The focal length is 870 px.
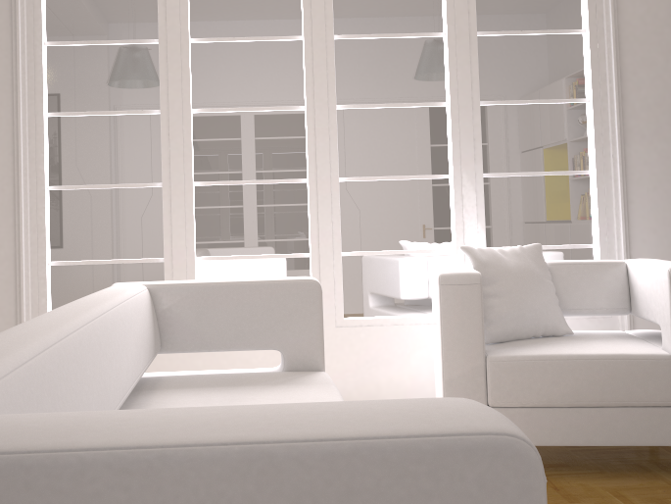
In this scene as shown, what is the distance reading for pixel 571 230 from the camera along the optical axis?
4952 millimetres

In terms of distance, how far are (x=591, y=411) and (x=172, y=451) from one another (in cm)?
308

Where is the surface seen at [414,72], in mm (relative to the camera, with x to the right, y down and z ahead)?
(444, -1006, 4838)

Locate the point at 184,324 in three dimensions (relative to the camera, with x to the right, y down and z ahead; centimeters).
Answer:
(-56, 27, 323)

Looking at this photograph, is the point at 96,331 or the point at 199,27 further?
the point at 199,27

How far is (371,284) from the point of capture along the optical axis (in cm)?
484

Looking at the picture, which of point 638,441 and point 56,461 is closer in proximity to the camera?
point 56,461

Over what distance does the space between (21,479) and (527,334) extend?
3.43 metres

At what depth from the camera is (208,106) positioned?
4.73 meters

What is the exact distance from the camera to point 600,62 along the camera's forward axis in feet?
16.1

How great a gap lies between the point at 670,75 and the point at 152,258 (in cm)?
306

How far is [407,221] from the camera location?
4.86 m

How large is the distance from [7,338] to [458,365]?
236 cm

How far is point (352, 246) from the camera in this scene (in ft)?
15.8

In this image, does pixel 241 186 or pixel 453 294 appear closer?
pixel 453 294

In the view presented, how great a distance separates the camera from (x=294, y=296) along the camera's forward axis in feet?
10.7

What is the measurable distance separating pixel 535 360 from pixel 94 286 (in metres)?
2.38

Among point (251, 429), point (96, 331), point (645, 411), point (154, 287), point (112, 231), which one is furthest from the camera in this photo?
point (112, 231)

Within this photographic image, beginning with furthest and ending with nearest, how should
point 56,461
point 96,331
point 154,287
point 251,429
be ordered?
point 154,287
point 96,331
point 251,429
point 56,461

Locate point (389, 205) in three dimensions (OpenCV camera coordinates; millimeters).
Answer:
(297, -260, 4843)

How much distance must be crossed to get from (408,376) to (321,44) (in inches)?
73.8

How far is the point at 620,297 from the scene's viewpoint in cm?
420

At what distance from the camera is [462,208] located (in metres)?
4.84
